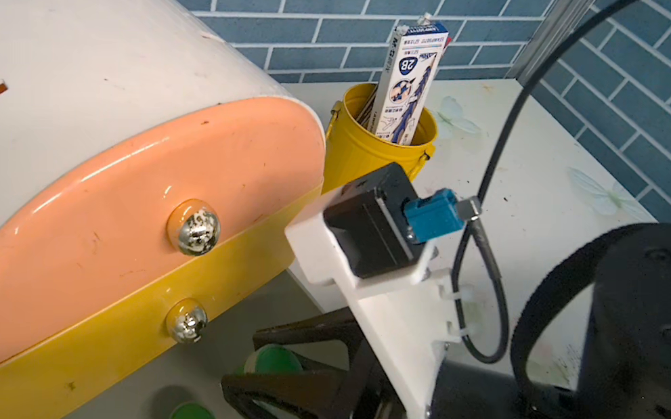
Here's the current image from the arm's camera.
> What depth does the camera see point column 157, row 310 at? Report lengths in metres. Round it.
0.22 metres
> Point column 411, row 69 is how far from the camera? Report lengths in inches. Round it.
17 inches
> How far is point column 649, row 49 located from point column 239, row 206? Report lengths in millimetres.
755 millimetres
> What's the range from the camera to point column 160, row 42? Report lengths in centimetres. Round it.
19 centimetres
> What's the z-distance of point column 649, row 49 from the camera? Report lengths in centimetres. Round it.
76 centimetres
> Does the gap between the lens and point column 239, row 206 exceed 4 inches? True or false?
true
